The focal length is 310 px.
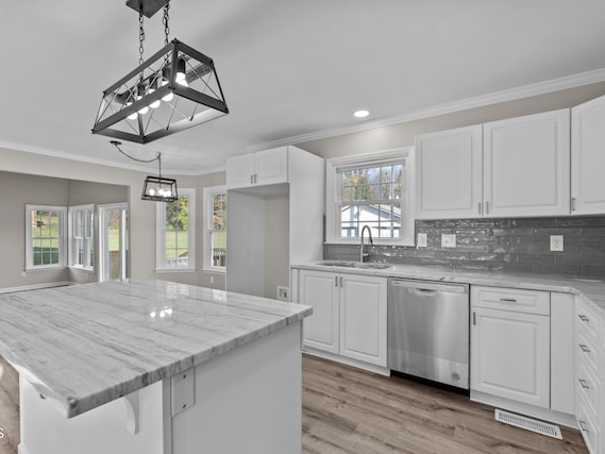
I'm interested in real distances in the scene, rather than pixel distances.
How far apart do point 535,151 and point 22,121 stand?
16.9 ft

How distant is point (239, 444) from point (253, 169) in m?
3.04

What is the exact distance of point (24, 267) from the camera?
6.98 metres

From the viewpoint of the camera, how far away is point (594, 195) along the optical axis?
2057mm

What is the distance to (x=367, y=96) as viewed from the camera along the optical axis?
283 cm

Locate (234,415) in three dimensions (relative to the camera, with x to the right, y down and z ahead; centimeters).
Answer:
(-24, 67, 110)

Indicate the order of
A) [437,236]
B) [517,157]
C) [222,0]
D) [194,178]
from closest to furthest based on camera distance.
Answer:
[222,0] < [517,157] < [437,236] < [194,178]

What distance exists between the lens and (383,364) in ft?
9.01

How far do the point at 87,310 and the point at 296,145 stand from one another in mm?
3229

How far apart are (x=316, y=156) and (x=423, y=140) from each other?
130 cm

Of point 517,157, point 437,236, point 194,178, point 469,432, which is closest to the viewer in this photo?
point 469,432

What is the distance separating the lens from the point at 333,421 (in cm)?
214

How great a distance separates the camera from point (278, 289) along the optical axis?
4.33 meters

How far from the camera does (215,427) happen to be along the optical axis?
3.38 ft

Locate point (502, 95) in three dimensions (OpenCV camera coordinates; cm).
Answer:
(179, -118, 270)

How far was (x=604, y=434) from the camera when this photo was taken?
4.72ft

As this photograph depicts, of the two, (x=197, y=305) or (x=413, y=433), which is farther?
(x=413, y=433)

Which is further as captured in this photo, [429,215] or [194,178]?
[194,178]

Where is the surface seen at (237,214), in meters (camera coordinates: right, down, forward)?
(-0.87, -0.17, 4.13)

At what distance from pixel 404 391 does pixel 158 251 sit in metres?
5.30

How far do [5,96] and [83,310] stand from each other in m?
2.76

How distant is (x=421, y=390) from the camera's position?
253 cm

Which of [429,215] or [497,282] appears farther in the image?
[429,215]
